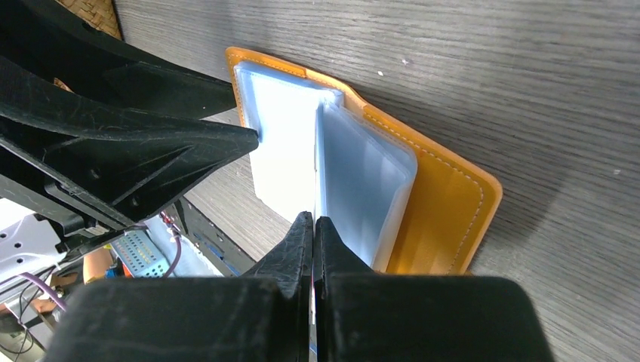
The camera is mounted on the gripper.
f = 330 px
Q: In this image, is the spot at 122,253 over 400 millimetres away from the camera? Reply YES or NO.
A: YES
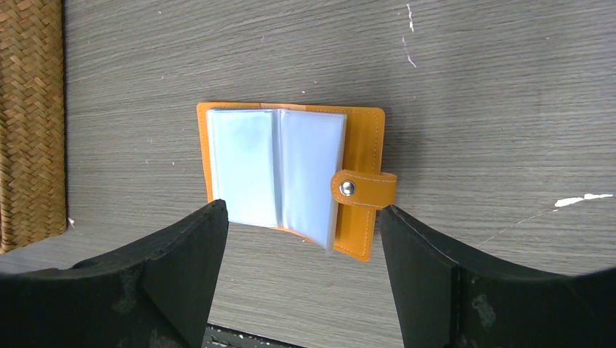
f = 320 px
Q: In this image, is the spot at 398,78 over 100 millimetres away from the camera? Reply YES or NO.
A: YES
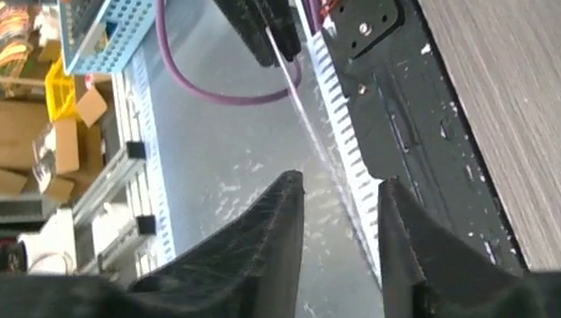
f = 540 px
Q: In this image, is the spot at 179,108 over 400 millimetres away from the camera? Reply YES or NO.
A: YES
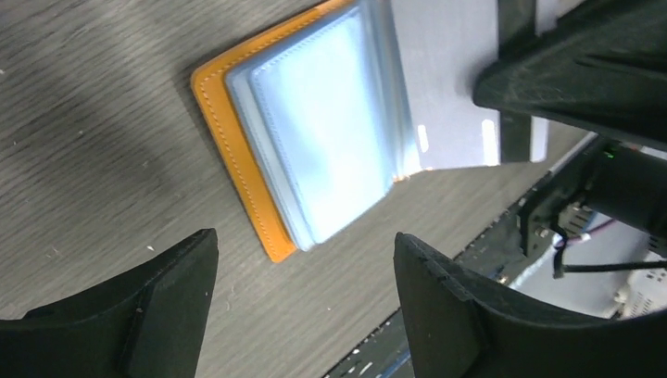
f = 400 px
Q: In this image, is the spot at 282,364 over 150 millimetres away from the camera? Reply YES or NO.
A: YES
